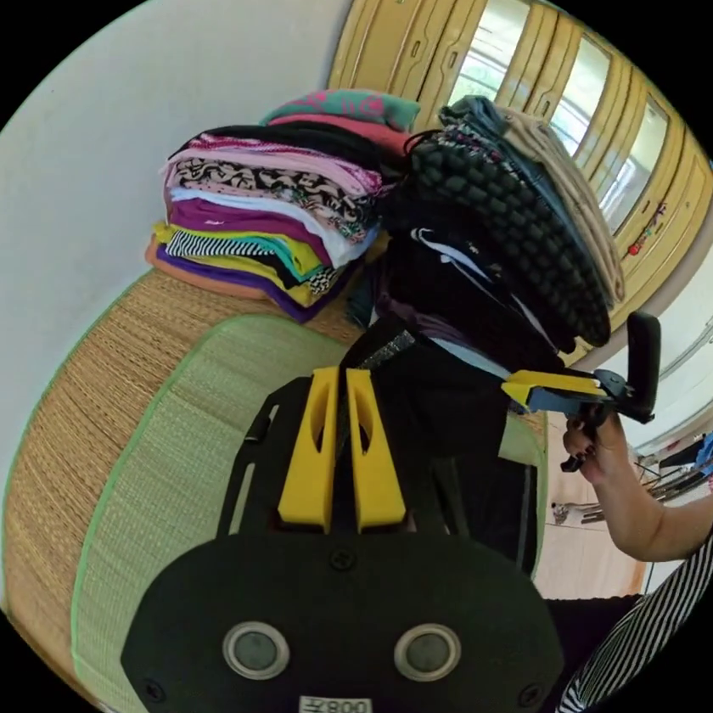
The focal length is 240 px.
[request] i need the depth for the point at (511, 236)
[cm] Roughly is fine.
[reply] 28 cm.
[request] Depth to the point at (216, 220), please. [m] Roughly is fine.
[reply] It's 0.33 m away.
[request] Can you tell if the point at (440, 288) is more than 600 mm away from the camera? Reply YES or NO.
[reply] NO
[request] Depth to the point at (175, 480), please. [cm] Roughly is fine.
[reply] About 26 cm.
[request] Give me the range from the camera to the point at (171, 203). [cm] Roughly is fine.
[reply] 34 cm or so.
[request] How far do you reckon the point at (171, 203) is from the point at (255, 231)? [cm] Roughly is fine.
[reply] It comes to 24 cm.
